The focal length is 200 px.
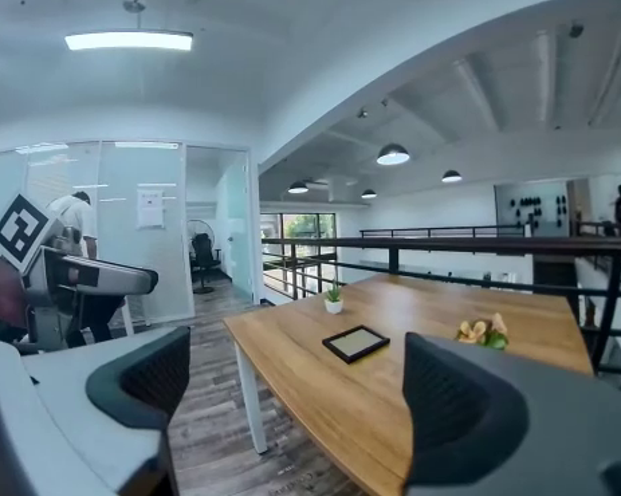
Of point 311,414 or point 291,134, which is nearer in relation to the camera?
point 311,414

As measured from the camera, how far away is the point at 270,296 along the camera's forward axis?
298.3cm

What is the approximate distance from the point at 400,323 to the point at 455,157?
19.675ft

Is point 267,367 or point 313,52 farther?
point 313,52

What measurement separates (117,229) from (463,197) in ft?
24.283

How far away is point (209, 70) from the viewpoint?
6.298ft

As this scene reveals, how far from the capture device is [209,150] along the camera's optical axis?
2.454 m

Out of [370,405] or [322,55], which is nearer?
[370,405]

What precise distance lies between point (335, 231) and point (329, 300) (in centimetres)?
666.9

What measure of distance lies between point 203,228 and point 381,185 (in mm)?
5536

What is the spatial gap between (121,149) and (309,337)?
2948 millimetres

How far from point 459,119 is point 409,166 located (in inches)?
83.83

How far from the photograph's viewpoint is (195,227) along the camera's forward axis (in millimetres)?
4062

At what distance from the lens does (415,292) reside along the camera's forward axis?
0.885m

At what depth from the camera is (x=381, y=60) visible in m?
1.108

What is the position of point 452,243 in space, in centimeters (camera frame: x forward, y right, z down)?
(101.6, 78.7, -1.8)

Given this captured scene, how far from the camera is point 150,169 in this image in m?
1.969

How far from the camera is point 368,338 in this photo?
1.796ft

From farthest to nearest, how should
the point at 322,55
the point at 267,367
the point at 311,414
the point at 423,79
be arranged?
the point at 423,79, the point at 322,55, the point at 267,367, the point at 311,414

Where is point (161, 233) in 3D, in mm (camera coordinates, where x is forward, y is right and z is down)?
(2118, -1838, -158)

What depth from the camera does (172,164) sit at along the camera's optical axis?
213.3 centimetres

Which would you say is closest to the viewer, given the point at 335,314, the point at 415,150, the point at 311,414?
the point at 311,414

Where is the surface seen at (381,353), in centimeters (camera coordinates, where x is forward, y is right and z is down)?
(48.3, 18.5, 27.0)
